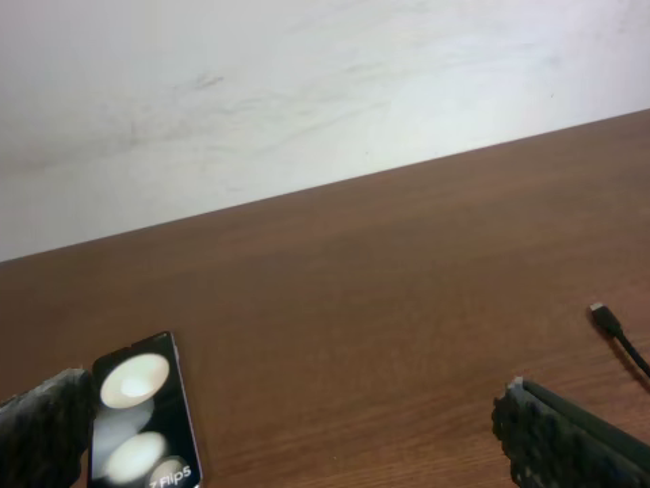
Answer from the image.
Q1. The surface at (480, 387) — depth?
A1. 29.7 cm.

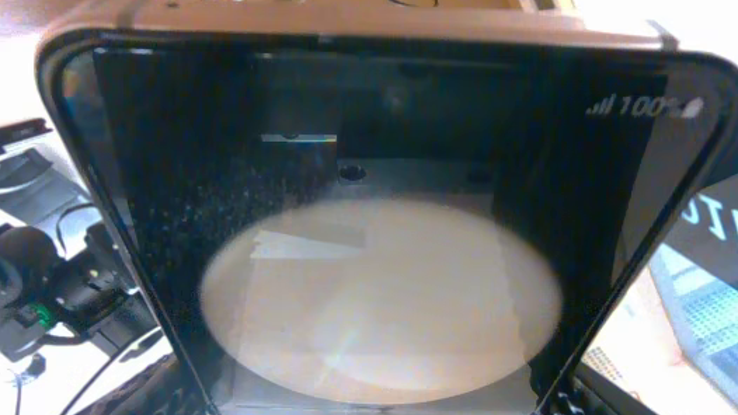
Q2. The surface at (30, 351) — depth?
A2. 47.4 cm.

